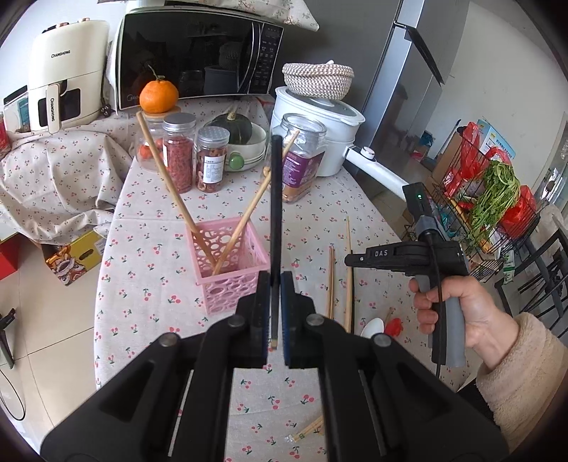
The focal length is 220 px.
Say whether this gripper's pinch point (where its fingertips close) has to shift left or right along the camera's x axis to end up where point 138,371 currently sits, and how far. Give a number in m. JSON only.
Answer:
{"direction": "left", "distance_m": 0.045}

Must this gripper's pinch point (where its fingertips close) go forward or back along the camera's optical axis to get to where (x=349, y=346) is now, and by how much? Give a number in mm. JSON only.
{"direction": "back", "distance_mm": 68}

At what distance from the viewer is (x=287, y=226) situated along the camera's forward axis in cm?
40.2

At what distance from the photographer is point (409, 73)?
46.4cm

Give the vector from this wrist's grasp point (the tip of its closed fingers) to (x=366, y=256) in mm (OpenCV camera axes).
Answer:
(107, 4, 106)

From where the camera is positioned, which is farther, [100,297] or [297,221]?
[297,221]

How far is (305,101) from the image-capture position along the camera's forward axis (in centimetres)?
43.5

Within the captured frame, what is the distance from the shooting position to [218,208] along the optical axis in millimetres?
394

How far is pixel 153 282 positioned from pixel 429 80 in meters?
1.139

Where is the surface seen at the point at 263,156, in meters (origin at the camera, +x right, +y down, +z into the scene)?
(-0.024, -0.156, 0.492)

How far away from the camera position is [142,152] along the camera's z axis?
40.1cm

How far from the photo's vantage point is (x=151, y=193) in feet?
1.232

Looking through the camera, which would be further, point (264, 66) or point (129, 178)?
point (264, 66)

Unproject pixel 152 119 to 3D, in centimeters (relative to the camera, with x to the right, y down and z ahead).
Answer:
(-24.4, -20.6, 35.2)

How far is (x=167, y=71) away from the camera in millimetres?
377

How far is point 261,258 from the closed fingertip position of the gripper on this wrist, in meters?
0.098

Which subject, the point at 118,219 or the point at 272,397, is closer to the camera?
the point at 272,397

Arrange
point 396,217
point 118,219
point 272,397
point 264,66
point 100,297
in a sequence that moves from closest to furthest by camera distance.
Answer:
point 272,397 < point 100,297 < point 118,219 < point 264,66 < point 396,217

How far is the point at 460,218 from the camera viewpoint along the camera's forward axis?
0.441 metres

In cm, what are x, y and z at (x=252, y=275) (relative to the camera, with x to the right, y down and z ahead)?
(-2.2, 5.5, 22.3)

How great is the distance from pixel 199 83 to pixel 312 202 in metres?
0.425

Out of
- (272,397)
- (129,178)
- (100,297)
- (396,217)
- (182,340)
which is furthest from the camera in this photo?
(396,217)

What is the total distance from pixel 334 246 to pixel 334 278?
0.240ft

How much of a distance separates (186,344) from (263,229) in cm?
31.8

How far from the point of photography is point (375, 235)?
44.5cm

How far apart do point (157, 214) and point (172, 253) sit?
90 millimetres

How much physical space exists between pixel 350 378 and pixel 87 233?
0.684 metres
